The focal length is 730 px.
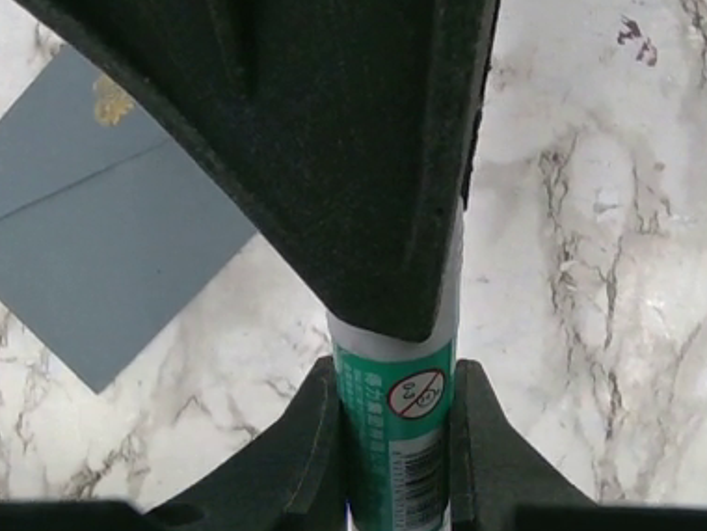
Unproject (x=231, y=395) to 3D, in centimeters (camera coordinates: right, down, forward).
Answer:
(-5.3, 5.8, 33.1)

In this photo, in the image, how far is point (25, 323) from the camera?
34.2 cm

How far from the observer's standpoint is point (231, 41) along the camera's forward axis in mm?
74

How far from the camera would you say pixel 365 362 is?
10.7 centimetres

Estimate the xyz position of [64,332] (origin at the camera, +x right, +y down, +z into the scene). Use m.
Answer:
(-0.127, 0.030, 0.339)

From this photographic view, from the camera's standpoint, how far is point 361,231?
86mm

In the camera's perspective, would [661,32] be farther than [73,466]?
No

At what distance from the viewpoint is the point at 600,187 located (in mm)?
289

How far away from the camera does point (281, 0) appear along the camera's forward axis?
7.0 cm

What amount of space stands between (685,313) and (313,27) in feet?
0.871

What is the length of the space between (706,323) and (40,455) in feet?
1.001

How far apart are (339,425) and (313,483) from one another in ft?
0.082

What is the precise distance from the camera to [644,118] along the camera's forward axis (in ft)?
0.926

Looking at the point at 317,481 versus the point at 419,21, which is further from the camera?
the point at 317,481

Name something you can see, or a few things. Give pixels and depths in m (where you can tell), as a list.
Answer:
- glue stick [399, 446]
- slate blue-grey envelope [82, 228]: 0.330 m

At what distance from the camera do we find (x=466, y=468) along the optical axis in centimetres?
8.9

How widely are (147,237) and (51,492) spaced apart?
133 millimetres

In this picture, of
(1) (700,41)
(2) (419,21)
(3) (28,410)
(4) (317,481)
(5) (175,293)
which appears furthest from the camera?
(3) (28,410)
